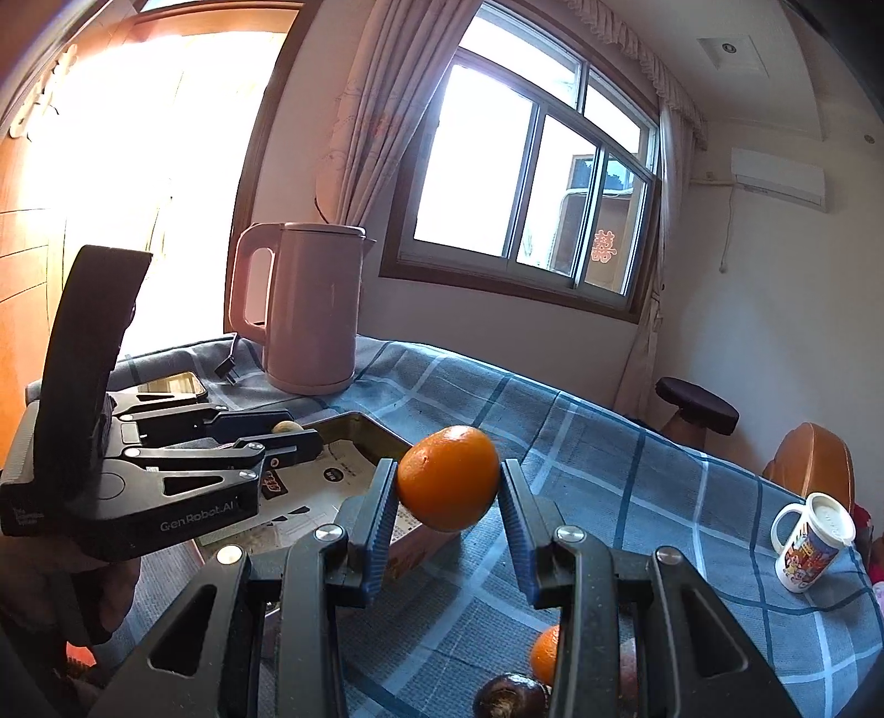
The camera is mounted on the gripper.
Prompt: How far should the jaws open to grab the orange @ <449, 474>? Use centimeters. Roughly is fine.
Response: About 4cm, judging by the image.

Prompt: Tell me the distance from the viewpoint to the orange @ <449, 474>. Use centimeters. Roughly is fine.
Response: Depth: 10cm.

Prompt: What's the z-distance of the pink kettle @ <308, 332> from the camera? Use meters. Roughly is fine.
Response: Close to 0.42m.

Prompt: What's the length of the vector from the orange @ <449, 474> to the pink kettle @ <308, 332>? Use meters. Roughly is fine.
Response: roughly 0.38m

